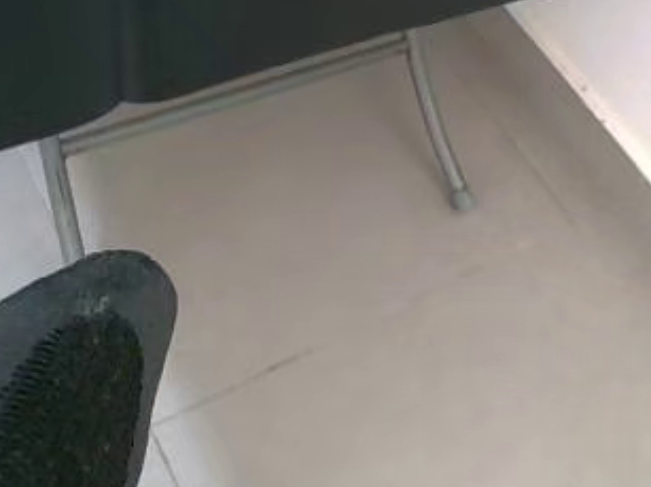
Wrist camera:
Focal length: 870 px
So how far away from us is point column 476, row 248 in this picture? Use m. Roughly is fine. Approximately 1.05 m.
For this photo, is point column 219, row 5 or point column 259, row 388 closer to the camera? That would be point column 219, row 5.
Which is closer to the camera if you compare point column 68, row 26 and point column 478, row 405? point column 68, row 26
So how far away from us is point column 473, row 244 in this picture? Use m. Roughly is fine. I'd estimate 1.05 m.
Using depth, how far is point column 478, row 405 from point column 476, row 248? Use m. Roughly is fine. Roughly 0.20 m.
